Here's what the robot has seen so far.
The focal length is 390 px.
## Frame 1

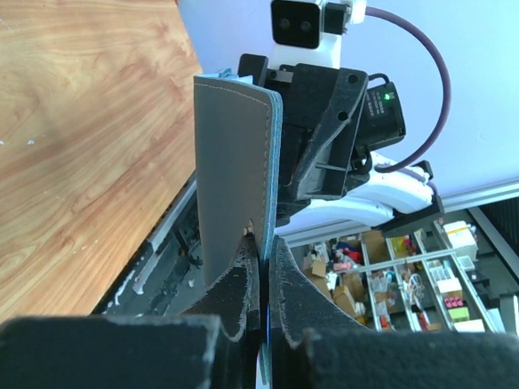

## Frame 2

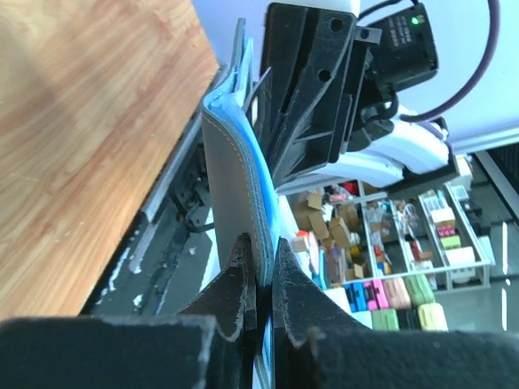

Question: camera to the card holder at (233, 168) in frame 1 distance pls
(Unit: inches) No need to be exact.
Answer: 5 inches

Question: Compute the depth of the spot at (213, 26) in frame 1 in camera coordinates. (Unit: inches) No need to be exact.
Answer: 29 inches

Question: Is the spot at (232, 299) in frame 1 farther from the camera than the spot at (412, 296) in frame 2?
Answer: no

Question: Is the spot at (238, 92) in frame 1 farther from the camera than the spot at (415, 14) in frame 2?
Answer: no

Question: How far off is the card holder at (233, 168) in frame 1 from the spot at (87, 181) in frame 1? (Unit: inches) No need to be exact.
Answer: 10 inches

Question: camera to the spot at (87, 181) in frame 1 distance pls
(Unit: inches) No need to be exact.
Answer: 14 inches

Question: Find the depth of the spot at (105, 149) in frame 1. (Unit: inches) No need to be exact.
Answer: 15 inches

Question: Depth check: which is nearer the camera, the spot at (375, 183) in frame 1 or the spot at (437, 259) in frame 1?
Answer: the spot at (375, 183) in frame 1

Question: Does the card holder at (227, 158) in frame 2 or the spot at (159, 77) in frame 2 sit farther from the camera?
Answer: the spot at (159, 77) in frame 2

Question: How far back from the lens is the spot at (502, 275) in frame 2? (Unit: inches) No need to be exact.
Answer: 170 inches

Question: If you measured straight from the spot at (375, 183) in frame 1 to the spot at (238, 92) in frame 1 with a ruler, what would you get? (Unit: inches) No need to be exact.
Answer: 17 inches

